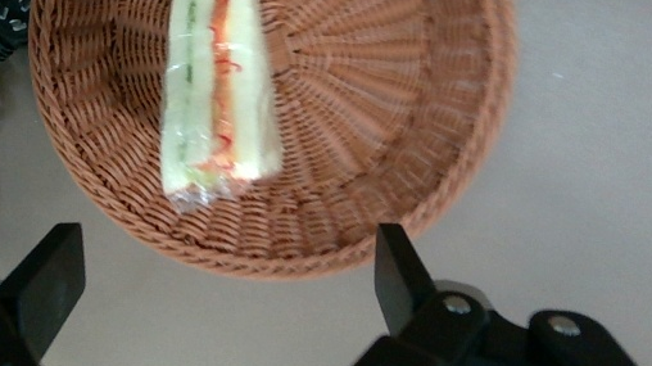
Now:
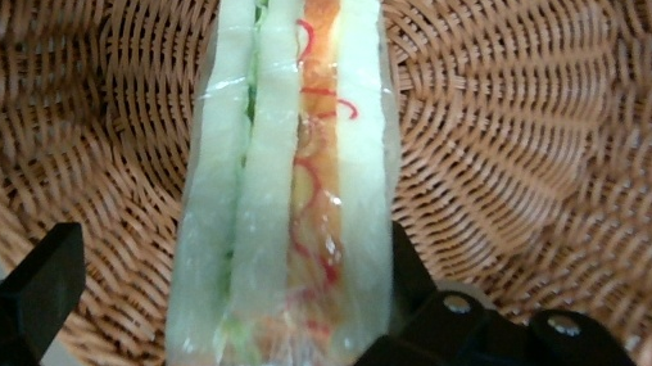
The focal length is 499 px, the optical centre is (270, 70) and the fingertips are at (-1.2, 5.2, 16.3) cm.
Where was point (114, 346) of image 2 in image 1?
[127, 207]
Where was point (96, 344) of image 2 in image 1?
[116, 205]
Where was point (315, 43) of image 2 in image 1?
[217, 36]
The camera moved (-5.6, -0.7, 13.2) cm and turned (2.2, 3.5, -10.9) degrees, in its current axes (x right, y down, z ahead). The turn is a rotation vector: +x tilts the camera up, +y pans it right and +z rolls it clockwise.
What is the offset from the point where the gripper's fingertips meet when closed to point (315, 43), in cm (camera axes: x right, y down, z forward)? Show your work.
Same point in image 1: (217, 36)
Lens distortion: small
Corrected for the turn = (217, 36) rotated by (-2.2, -3.5, 10.9) degrees = (192, 43)
Shift in x = 192 - 315 = -123 px
Pixels from centre = 192 - 270 = -78 px
Depth = (focal length * move right - pixels from centre * move ahead) / shift = (499 * (-5.6) - (-78) * 13.2) / (-123) = (-2794.4 - (-1029.6)) / (-123) = -1764.8 / (-123) = 14.3 cm
Right of the camera = (x - centre x) * depth / focal length = (315 - 270) * 14.3 / 499 = 1.3 cm
Down from the camera = (y - centre y) * depth / focal length = (43 - 70) * 14.3 / 499 = -0.8 cm
From the fingertips = (right, down, depth) - fingertips = (1.3, -0.8, 14.3) - (-1.2, 5.2, 16.3) = (2.5, -6.0, -2.0) cm
Between the fingers? no
